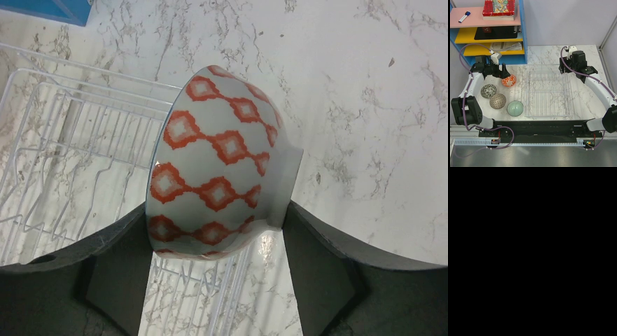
[INFO] proximity winner pixel (112, 26) vs the patterned bowl at (217, 169): the patterned bowl at (217, 169)
[INFO] pixel (210, 297) depth from viewpoint: 33 centimetres
[INFO] viewer distance to pixel (128, 276): 10 centimetres
[INFO] camera-to-pixel (432, 34) distance: 34 centimetres
[INFO] pixel (428, 84) compared to pixel (307, 276), nearer: pixel (307, 276)
[INFO] camera depth of pixel (48, 88): 38 centimetres
[INFO] distance the patterned bowl at (217, 169) to pixel (428, 84): 35 centimetres
